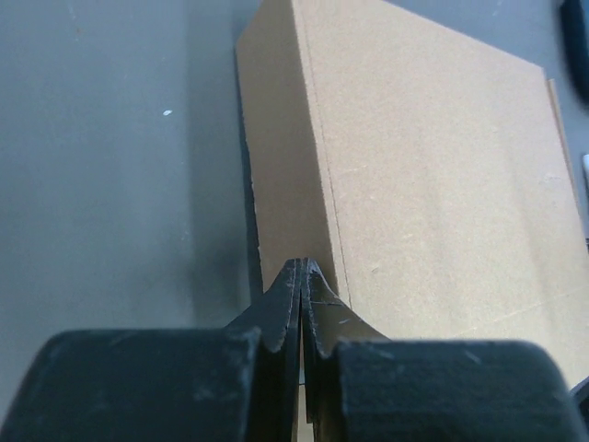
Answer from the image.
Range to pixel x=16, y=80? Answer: Relative to the camera, pixel x=16, y=80 sits at a depth of 15.3cm.
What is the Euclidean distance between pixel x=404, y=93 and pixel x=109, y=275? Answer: The 3D distance between pixel x=404, y=93 and pixel x=109, y=275 comes to 17.4cm.
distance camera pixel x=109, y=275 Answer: Looking through the camera, pixel x=109, y=275 is about 16.5cm away.
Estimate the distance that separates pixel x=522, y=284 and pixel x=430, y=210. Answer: The Euclidean distance from pixel x=522, y=284 to pixel x=430, y=210 measures 9.5cm.
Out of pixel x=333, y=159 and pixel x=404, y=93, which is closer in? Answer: Of pixel x=333, y=159 and pixel x=404, y=93, the lower depth value goes to pixel x=333, y=159.
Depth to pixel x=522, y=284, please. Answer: From the lens, pixel x=522, y=284 is about 22.7cm away.
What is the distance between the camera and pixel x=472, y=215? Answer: The camera is separated from pixel x=472, y=215 by 21.0cm.
